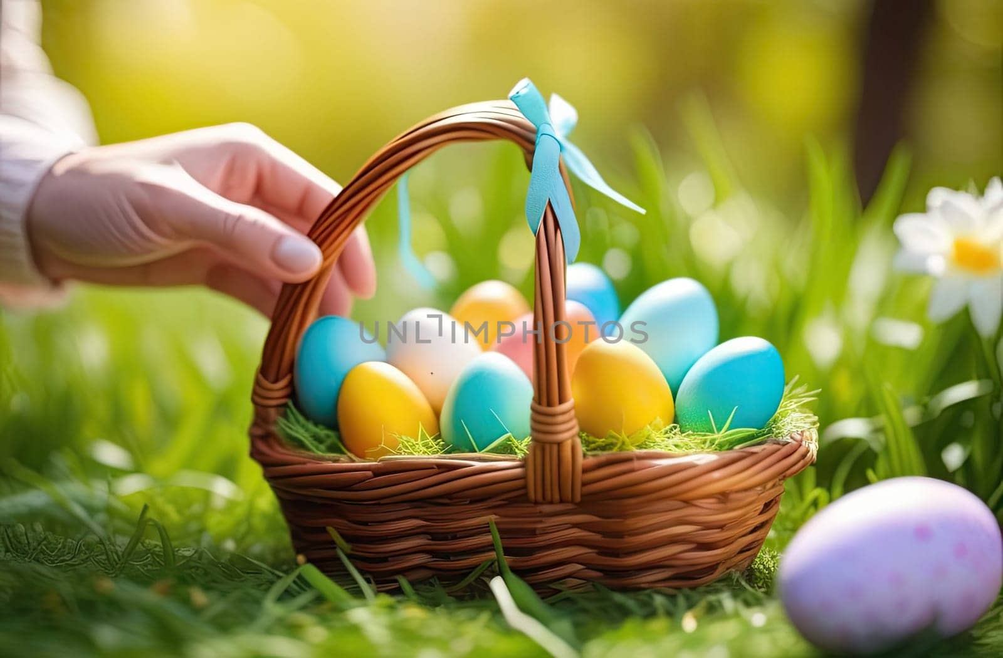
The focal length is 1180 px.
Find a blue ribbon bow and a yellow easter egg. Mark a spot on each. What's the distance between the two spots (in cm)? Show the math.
Blue ribbon bow: pixel (540, 177), depth ≈ 49.5 cm
Yellow easter egg: pixel (619, 389), depth ≈ 51.8 cm
Gap across the image ≈ 9.7 cm
Depth gap = 51.8 - 49.5 = 2.3 cm
Total distance = √(gap across the image² + depth gap²) = √(9.7² + 2.3²) = 10.0 cm
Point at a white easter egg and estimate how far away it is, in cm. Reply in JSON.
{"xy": [429, 351], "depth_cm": 57.8}
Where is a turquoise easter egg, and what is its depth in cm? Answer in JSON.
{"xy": [673, 326], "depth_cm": 57.1}
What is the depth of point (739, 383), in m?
0.524
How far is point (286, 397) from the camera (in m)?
0.575
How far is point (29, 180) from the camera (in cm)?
58.6
